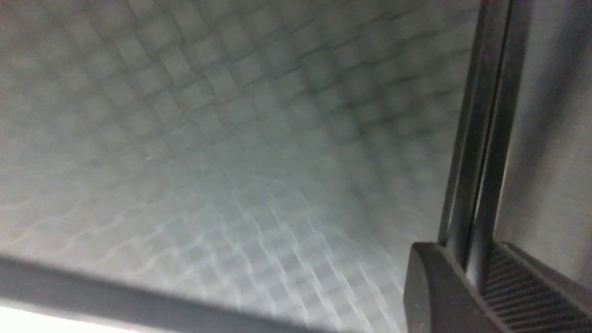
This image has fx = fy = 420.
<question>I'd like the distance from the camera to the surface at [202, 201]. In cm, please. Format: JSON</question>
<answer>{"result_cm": 14.2}</answer>
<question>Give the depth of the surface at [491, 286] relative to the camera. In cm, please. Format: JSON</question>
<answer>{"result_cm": 10.4}</answer>
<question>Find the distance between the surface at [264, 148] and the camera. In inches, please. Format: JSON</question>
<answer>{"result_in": 5.4}</answer>
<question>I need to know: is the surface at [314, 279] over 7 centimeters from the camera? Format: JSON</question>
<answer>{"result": true}</answer>
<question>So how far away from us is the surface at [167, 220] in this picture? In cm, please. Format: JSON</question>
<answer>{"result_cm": 14.3}</answer>
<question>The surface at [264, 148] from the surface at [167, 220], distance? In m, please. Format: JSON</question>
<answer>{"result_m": 0.042}</answer>
